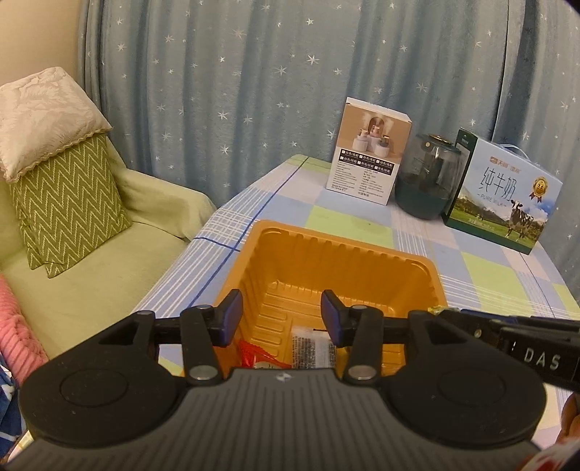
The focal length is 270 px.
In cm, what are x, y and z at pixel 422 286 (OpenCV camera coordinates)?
(15.4, 6.3, 26.6)

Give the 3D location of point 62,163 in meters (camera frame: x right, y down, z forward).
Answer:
(-0.663, -0.198, 0.592)

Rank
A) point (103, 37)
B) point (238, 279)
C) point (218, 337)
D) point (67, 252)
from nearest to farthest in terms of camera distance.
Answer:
point (218, 337), point (238, 279), point (67, 252), point (103, 37)

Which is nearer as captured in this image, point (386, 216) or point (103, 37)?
point (386, 216)

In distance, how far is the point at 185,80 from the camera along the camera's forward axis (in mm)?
776

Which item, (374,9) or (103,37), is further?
(103,37)

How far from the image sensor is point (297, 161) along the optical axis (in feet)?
2.134

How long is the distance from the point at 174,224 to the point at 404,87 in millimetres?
823

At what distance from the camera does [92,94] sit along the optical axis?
0.815 meters

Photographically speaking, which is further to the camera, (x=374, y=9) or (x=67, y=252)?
(x=67, y=252)

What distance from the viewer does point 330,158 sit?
2.428 ft

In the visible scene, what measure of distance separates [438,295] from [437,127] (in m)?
0.565

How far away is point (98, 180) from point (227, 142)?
44.9cm

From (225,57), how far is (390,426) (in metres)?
0.835

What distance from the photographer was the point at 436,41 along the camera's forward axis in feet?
1.686

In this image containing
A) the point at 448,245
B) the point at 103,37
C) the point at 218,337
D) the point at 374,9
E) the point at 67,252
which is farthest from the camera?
the point at 103,37

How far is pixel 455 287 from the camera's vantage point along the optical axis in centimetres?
33.9

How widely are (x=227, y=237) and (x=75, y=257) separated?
0.650m

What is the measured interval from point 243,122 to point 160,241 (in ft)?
1.533

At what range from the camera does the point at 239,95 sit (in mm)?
717

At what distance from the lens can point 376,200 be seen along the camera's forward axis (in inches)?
20.64

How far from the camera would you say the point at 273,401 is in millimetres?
51

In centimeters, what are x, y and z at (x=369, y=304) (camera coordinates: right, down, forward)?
(10.2, 8.9, 30.0)
